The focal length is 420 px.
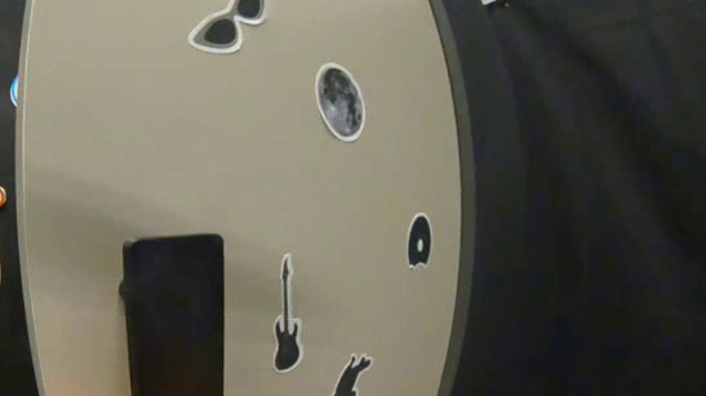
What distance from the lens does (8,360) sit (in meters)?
0.584

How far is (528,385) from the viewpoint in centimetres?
103.5

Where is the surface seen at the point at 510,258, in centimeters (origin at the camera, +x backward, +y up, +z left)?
(-107.6, -16.4, -43.5)

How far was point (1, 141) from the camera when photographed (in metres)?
0.611

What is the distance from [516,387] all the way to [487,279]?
1.289 ft

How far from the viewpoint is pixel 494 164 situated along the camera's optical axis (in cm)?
108.5

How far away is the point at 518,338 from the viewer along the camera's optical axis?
3.533 feet

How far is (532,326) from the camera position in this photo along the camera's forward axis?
3.506ft

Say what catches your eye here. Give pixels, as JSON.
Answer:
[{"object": "guitar", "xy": [287, 316]}, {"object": "moon", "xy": [340, 102]}, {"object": "cat", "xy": [343, 387]}]

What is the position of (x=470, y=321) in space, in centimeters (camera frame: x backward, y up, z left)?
(-101.9, -33.7, -32.2)

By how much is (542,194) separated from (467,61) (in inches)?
17.46

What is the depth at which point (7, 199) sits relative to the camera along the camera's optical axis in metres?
0.605

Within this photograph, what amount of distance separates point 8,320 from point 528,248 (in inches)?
50.30

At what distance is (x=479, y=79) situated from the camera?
1108 mm
